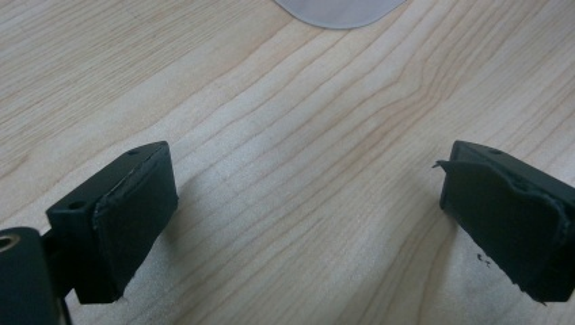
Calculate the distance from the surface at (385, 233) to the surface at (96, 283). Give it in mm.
79 millimetres
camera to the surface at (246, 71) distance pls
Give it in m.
0.120 metres
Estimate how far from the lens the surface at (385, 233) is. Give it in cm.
9.5 centimetres
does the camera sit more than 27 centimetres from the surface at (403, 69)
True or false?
False
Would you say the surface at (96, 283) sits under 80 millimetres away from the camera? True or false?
True
